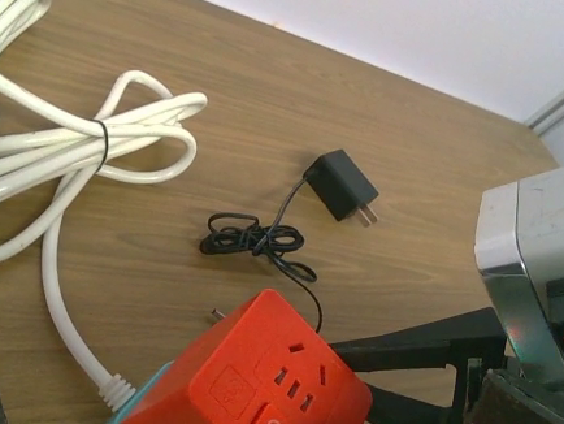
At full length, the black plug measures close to 67 mm.
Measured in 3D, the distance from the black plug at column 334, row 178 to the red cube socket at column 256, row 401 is 252 mm.
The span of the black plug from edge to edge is 38 mm.
